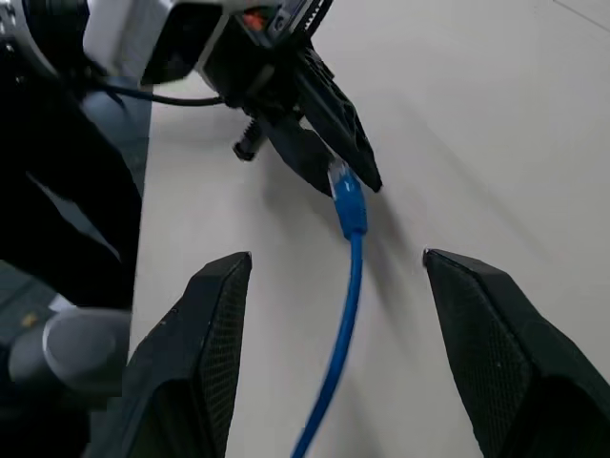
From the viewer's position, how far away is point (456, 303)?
8.3 cm

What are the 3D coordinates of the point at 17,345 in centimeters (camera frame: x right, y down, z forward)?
(-26.9, 11.1, 35.3)

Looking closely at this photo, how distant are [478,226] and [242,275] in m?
0.159

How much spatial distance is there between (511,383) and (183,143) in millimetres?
287

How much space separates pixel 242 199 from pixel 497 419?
0.205 m

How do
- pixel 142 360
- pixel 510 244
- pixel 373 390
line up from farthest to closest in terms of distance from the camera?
pixel 510 244 > pixel 373 390 > pixel 142 360

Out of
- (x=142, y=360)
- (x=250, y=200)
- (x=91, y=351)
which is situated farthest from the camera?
(x=91, y=351)

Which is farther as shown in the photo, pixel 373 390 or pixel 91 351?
pixel 91 351

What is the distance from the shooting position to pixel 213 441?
6.4cm

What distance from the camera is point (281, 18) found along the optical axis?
0.172 m

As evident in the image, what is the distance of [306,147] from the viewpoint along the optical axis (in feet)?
0.593

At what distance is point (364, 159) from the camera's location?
161mm

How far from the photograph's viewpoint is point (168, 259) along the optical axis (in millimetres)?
242

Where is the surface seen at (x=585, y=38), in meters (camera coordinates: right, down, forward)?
(0.219, -0.146, 0.285)

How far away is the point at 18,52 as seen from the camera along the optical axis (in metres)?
0.225

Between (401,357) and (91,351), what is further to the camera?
(91,351)

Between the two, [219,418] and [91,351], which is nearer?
[219,418]

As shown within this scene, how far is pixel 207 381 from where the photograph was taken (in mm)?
62

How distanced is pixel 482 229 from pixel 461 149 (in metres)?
0.063

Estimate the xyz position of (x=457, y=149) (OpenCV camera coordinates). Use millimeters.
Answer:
(100, -51, 240)

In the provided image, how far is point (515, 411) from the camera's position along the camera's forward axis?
6.1 centimetres

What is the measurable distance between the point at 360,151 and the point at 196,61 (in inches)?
3.29

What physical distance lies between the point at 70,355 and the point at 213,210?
0.697 ft
